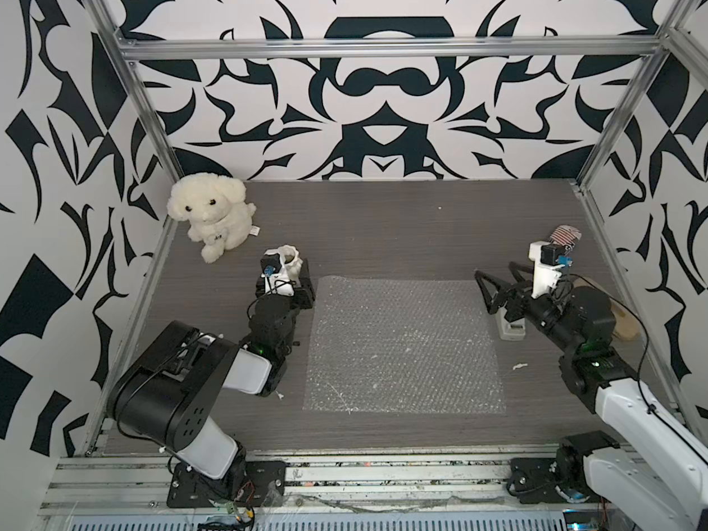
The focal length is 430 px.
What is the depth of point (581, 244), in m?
1.078
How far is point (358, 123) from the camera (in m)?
1.129
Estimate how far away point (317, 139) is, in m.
1.163
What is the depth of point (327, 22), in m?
0.924
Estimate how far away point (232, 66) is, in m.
0.991
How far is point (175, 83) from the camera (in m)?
1.025
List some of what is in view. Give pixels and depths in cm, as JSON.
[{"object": "white plush dog toy", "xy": [216, 210], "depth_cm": 95.0}, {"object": "right green circuit board", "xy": [584, 528], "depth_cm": 71.5}, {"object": "aluminium base rail", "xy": [315, 499], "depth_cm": 74.5}]
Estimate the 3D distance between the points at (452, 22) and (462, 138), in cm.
32.7
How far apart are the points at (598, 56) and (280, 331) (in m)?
0.930
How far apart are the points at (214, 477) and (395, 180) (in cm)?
87.8
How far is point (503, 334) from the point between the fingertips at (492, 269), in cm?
20.1
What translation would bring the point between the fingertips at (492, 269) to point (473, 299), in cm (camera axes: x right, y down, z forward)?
1.0, 8.9, 18.1
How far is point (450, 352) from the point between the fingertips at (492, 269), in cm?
22.2
